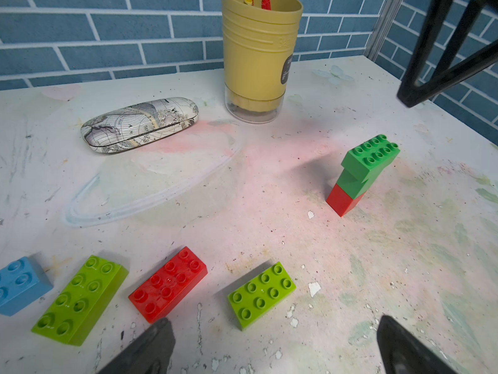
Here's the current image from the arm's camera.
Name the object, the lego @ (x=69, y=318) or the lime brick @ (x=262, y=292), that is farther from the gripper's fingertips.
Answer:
lego
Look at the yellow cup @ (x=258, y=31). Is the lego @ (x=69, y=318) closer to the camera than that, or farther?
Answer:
closer
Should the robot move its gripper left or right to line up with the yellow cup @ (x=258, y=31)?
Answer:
left
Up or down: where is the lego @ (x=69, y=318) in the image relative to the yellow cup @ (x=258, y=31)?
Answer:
down
